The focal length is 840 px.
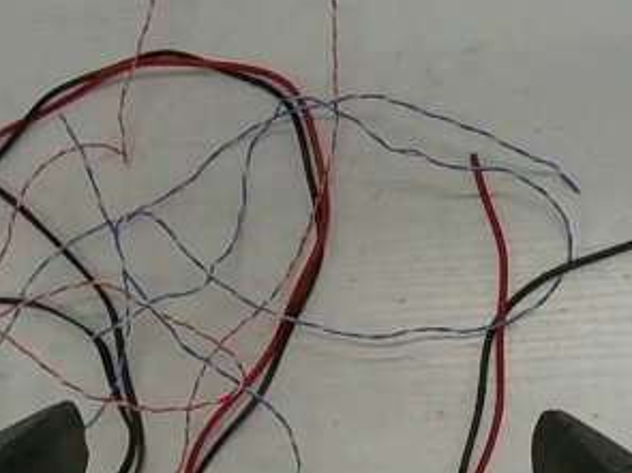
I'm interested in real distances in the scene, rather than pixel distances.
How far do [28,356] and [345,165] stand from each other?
0.174 m

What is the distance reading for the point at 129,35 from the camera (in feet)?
1.369

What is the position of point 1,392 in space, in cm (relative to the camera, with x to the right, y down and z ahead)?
(-14.9, 7.4, 39.6)

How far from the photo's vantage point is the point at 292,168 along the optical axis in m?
0.385

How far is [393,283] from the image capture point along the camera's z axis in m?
0.363

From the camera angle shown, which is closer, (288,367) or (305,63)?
(288,367)

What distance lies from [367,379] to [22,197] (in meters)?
0.191

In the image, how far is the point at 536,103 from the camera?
36.5cm

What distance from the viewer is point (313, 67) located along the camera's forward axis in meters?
0.392

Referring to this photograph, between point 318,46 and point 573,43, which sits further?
point 318,46

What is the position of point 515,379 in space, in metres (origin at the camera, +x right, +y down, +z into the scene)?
(0.083, 0.060, 0.342)

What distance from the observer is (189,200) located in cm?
39.3

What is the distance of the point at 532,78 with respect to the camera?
1.205ft

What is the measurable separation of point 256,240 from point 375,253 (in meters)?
0.055

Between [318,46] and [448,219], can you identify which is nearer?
[448,219]

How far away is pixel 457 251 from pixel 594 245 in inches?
2.23

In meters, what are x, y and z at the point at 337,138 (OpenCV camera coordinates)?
(0.010, -0.043, 0.383)

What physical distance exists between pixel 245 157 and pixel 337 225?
2.14 inches

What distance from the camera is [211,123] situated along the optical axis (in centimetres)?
39.8

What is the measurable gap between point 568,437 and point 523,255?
0.760 ft

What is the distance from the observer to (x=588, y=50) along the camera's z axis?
36.4 centimetres
